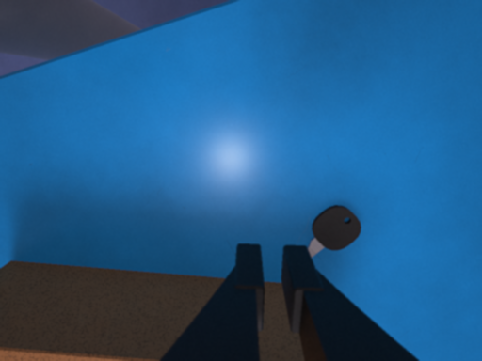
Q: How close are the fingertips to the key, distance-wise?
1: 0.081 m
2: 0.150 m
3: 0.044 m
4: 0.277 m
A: 1: 0.081 m
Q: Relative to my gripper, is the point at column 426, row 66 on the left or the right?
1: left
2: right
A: 2: right
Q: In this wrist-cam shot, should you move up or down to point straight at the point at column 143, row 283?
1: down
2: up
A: 1: down
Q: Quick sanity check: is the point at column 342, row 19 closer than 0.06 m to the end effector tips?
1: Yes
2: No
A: 2: No
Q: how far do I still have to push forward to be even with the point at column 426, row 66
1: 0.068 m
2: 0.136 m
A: 1: 0.068 m
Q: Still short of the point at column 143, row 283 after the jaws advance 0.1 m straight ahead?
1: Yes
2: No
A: 2: No
